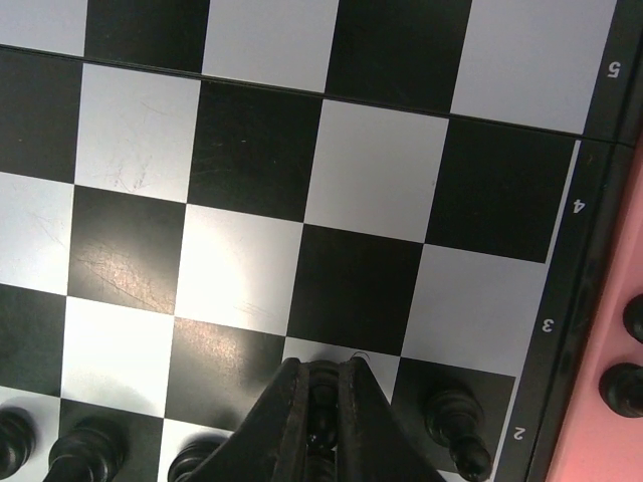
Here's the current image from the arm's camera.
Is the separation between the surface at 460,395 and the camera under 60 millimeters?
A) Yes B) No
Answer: B)
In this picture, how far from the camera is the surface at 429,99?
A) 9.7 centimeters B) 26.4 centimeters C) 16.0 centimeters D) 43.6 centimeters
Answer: A)
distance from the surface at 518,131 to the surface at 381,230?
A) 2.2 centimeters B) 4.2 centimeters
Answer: B)
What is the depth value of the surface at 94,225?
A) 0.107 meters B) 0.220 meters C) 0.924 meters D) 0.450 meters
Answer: A)
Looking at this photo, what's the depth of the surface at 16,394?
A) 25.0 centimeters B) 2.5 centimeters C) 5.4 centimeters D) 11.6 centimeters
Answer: D)
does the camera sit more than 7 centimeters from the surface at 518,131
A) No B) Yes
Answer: B)
